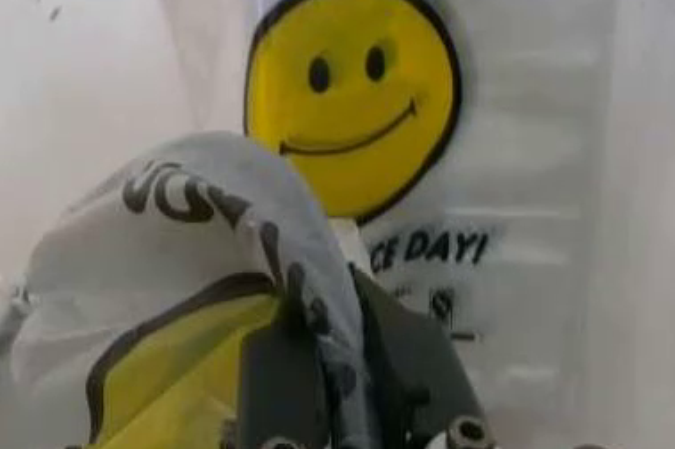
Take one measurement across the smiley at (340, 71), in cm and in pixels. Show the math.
True size ≈ 13.2 cm
Edges: (275, 8), (432, 161)
Size in pixels = √((432 - 275)² + (161 - 8)²) = 219 px
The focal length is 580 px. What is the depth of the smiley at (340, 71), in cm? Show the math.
Distance from the camera = focal length × true size / size in pixels = 580 × 13.2 / 219 = 35.0 cm
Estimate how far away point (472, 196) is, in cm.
38.3
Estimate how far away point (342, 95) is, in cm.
34.7
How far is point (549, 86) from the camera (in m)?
0.337
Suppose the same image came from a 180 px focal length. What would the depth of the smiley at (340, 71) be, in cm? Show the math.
Distance from the camera = focal length × true size / size in pixels = 180 × 13.2 / 219 = 10.8 cm
